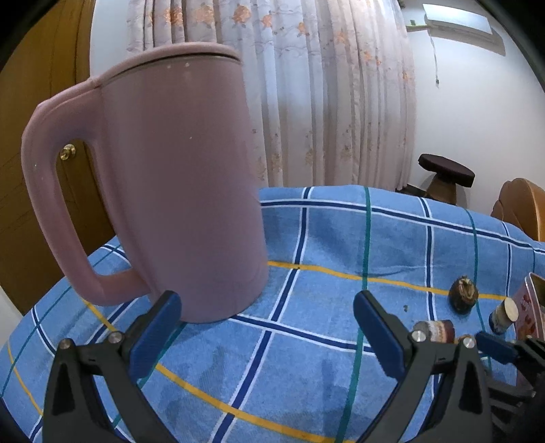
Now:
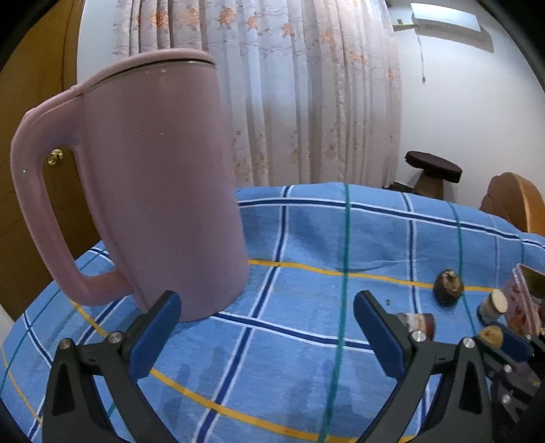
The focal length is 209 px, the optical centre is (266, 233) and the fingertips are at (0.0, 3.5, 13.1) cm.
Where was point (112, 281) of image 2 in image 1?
[128, 280]
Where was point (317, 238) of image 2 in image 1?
[338, 241]
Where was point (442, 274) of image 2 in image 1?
[458, 281]
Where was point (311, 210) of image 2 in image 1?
[331, 213]
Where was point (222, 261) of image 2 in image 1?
[243, 263]
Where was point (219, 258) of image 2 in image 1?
[240, 259]
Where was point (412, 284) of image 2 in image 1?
[429, 290]
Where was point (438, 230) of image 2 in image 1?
[455, 237]
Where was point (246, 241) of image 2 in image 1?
[267, 243]
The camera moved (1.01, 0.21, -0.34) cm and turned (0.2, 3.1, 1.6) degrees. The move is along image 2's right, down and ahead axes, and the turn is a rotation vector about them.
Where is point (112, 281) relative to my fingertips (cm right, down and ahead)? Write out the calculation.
Match in image 1: (128, 280)
Lens distortion: too large to triangulate
Depth ≈ 13.7 cm
Right of the camera ≈ -12.9 cm
Down from the camera ≈ 4.1 cm
From the fingertips = (right, down, depth) - fingertips = (-12.9, 4.1, 13.7) - (0.0, 3.5, 13.1) = (-12.9, 0.6, 0.6) cm
Between the fingers? no
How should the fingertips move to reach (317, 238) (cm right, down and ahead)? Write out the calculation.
Match in image 1: (338, 241)
Lens distortion: small
Corrected for the turn = (338, 241) rotated by (-0.2, -3.1, -1.6) degrees = (326, 240)
Shift in x = 326 - 317 = 9 px, too small to triangulate
Depth ≈ 22.8 cm
Right of the camera = (x - centre x) · depth / focal length = (317 - 266) · 22.8 / 209 = 5.6 cm
Down from the camera = (y - centre y) · depth / focal length = (238 - 233) · 22.8 / 209 = 0.5 cm
From the fingertips = (right, down, depth) - fingertips = (5.6, 0.5, 22.8) - (0.0, 3.5, 13.1) = (5.6, -3.0, 9.7) cm
Between the fingers? no
